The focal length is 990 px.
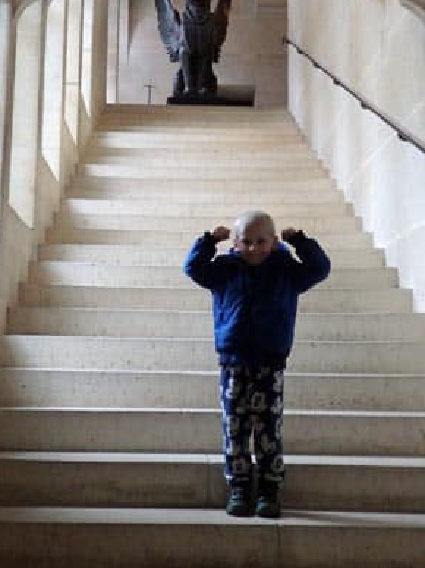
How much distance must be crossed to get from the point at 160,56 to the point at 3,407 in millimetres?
10416

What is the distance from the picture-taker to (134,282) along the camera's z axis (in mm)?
4583

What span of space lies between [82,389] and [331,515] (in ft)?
3.69

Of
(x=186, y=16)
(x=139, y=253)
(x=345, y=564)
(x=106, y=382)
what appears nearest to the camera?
(x=345, y=564)

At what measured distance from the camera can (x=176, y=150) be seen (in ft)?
21.8

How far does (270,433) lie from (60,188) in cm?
308

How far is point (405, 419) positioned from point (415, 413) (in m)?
0.23

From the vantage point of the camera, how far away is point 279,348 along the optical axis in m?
2.93

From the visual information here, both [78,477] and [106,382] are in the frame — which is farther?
[106,382]

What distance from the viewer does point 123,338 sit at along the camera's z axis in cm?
401

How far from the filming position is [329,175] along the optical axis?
6.52 metres

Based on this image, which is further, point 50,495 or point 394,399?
point 394,399

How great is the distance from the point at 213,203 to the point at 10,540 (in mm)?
3154

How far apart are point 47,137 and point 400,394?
2.72 meters

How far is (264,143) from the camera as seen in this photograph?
7282mm

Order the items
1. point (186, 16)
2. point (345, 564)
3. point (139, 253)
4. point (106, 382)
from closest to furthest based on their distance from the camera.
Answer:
point (345, 564)
point (106, 382)
point (139, 253)
point (186, 16)

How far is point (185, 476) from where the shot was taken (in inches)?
120

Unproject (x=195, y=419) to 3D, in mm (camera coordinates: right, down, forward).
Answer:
(-57, 451, 3359)

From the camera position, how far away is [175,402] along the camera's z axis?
3619 millimetres

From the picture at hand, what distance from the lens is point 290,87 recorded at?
30.4 feet

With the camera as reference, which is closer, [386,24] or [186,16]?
[386,24]

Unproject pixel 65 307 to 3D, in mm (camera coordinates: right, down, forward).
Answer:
(-646, 102, 4338)

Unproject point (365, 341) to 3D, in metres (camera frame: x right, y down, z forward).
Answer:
(0.63, 0.23, 4.09)
